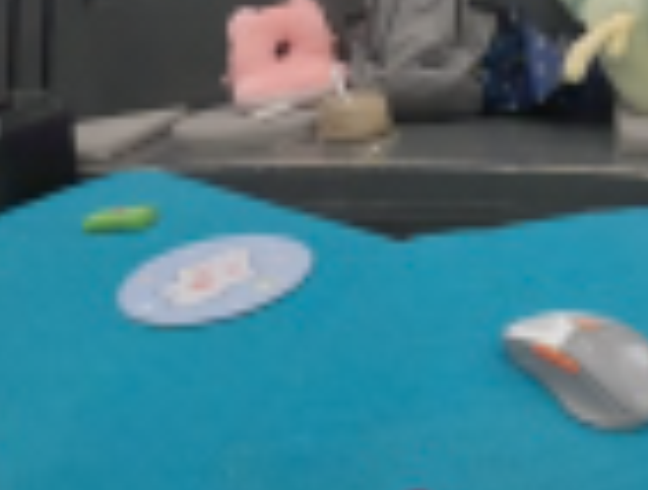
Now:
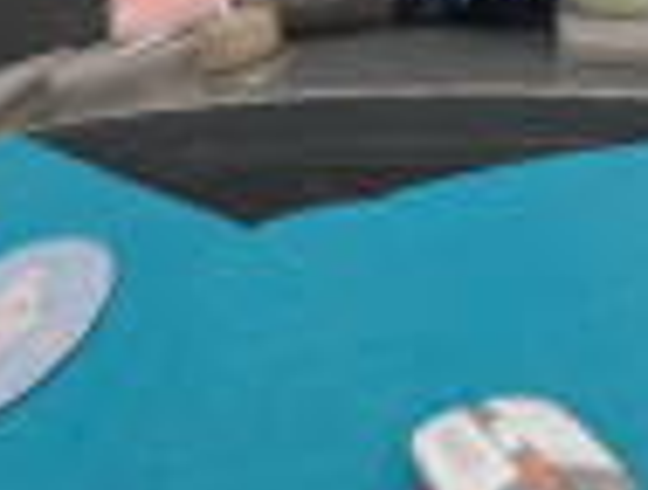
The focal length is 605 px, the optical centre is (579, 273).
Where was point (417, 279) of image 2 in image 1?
[526, 266]
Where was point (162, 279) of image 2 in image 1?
[348, 260]
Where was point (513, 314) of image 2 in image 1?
[585, 283]
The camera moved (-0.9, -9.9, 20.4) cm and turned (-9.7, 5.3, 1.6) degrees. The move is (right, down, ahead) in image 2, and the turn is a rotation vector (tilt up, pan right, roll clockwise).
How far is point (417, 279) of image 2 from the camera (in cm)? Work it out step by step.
Same point in image 1: (526, 266)
Lens distortion: small
With the camera's turn undone = (526, 266) rotated by (9.7, -5.3, -1.6) degrees = (466, 164)
Parallax in y = 164 − 279 = -115 px
Pixels from centre = 164 − 273 = -109 px
Depth = (focal length × move down − pixels from centre × move ahead) ÷ parallax = (605 × (-9.9) − (-109) × 20.4) ÷ (-115) = (-5989.5 − (-2223.6)) ÷ (-115) = -3765.9 ÷ (-115) = 32.7 cm
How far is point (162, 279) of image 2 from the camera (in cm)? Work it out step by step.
Same point in image 1: (348, 260)
Lens distortion: too large to triangulate
Depth ≈ 31.2 cm
